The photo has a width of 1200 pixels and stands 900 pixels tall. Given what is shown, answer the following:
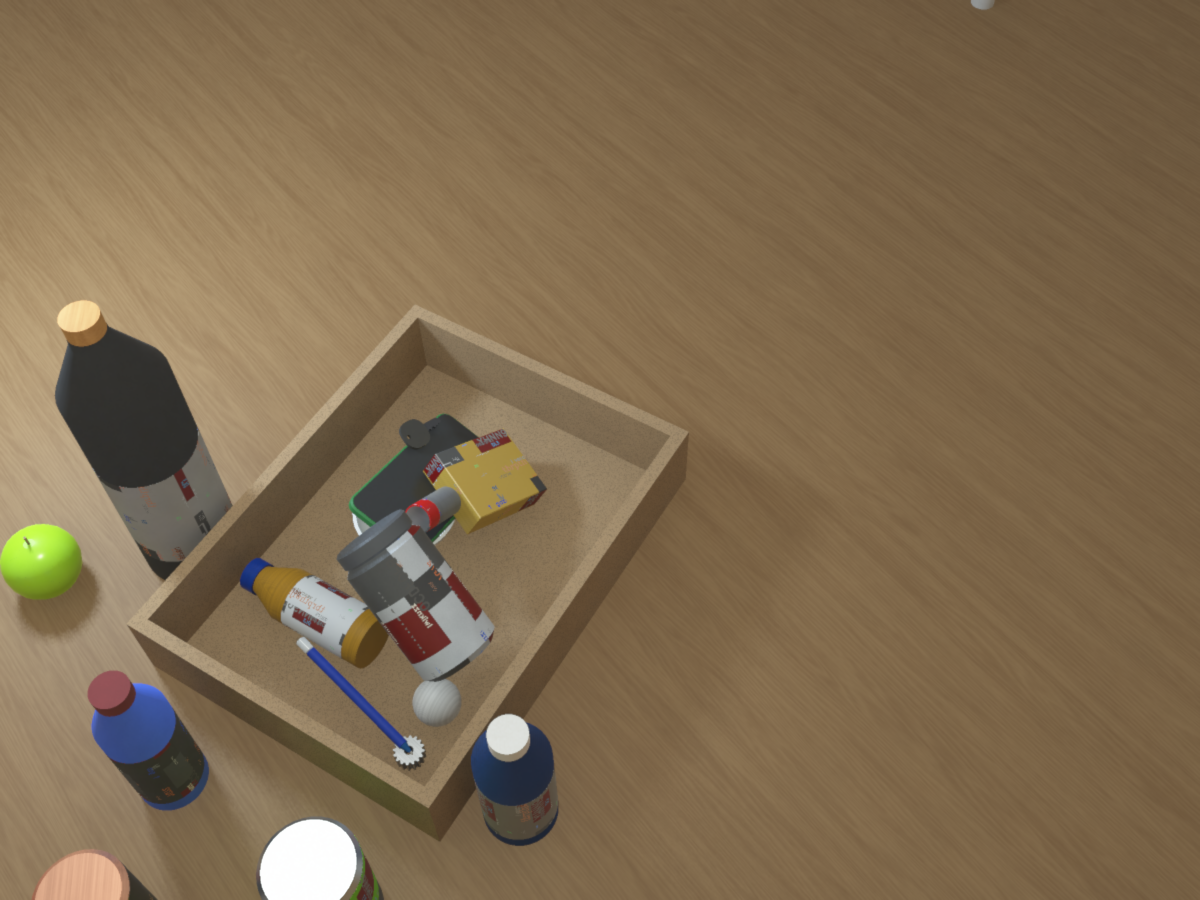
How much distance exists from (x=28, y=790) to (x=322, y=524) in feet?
1.067

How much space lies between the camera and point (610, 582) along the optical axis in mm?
1144

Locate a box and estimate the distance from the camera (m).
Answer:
(486, 479), 1.155 m

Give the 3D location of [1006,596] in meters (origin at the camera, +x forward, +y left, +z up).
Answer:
(1.146, -0.357, -0.129)

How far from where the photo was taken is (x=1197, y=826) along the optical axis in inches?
40.37

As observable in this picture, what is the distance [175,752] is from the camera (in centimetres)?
98.9

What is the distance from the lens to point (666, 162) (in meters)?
1.473

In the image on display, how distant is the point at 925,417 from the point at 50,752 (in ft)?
2.747

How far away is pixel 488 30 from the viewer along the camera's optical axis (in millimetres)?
1616

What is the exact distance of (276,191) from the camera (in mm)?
1455

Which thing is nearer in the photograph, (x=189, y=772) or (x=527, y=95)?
(x=189, y=772)

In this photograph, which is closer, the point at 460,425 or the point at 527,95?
the point at 460,425

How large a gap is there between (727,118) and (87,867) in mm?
1041

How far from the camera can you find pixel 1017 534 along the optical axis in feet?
3.881

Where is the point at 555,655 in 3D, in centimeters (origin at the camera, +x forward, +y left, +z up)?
(109.0, 3.7, -17.2)

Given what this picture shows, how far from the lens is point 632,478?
48.06 inches

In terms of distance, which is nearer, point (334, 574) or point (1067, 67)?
point (334, 574)

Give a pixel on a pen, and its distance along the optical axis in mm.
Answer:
[354, 695], 1064 mm

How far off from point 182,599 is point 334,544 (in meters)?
0.147
